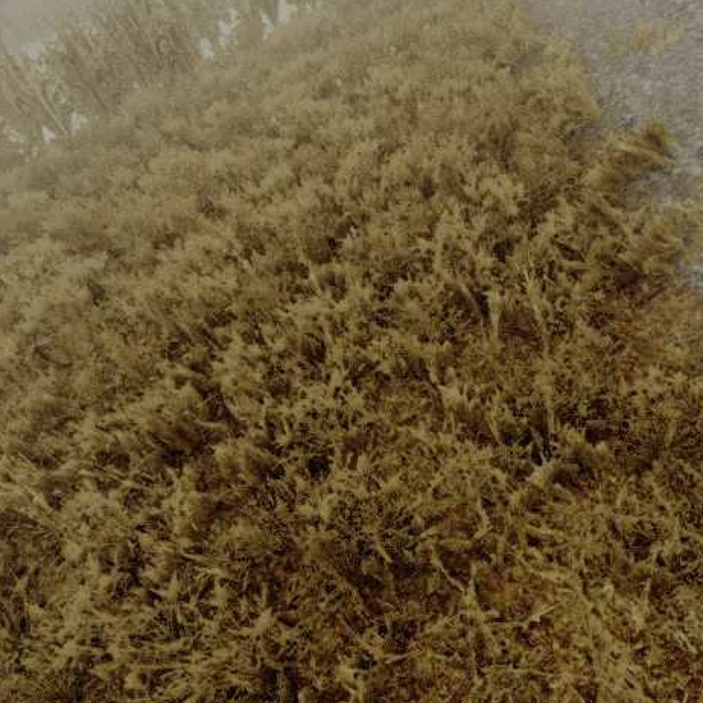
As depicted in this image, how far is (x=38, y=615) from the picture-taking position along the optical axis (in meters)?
3.20

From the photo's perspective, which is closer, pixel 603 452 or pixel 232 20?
pixel 603 452

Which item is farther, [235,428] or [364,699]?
[235,428]

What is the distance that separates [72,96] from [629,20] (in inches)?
402

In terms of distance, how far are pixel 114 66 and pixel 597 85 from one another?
872 cm

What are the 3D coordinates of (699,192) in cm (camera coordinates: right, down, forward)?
(248, -113, 322)

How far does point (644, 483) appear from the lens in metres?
2.69

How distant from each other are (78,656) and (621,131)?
5.47 m

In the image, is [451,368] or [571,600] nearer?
[571,600]

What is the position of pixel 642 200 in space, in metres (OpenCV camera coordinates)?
(2.34, -1.22, 3.67)

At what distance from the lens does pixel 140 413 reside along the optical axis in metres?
3.63

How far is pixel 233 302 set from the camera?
14.5 feet

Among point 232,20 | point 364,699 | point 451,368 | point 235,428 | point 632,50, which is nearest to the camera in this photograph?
point 364,699

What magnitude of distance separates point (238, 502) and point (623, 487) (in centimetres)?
236

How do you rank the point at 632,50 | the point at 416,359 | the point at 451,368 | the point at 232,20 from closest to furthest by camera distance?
1. the point at 451,368
2. the point at 416,359
3. the point at 632,50
4. the point at 232,20

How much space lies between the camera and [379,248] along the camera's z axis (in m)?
4.03

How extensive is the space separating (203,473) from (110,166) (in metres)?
5.77

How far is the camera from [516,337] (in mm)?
3481

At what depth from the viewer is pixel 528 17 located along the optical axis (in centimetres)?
624

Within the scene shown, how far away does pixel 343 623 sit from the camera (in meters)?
2.59

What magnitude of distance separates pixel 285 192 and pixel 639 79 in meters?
3.87

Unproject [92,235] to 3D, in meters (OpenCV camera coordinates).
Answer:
(-3.21, -1.48, 6.19)

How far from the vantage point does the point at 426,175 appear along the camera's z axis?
4933 mm
